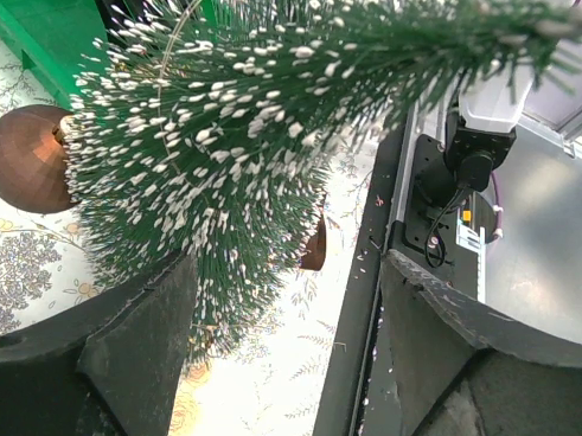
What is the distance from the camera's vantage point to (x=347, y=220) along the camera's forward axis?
54.4 cm

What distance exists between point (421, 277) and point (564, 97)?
0.823 m

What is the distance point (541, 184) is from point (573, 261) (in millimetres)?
135

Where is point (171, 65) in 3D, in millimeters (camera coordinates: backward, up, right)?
(-177, 59, -47)

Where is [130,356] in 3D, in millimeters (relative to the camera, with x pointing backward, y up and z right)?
(-94, -28, -32)

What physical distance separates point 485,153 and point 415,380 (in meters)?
0.444

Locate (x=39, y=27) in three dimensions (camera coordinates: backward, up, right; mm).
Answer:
(-525, 221, -292)

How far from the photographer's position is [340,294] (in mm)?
490

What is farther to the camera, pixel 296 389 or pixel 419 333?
pixel 296 389

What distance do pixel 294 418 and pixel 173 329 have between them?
32.0 cm

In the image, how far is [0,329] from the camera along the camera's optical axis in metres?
0.362

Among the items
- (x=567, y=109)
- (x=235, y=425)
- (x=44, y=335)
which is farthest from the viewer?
(x=567, y=109)

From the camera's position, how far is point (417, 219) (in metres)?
0.575

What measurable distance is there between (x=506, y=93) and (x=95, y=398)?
0.475 meters

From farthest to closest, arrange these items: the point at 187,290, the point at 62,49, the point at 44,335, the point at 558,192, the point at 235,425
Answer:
the point at 558,192
the point at 62,49
the point at 235,425
the point at 187,290
the point at 44,335

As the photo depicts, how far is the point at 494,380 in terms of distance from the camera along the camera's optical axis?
6.6cm

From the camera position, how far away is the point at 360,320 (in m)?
0.488

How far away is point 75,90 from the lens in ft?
1.398

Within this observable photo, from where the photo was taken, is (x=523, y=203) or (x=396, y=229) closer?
(x=396, y=229)

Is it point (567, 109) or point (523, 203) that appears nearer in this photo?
point (523, 203)

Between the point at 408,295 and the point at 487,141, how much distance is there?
432mm

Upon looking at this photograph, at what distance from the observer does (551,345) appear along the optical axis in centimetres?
7.5

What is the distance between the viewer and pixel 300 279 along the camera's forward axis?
482mm
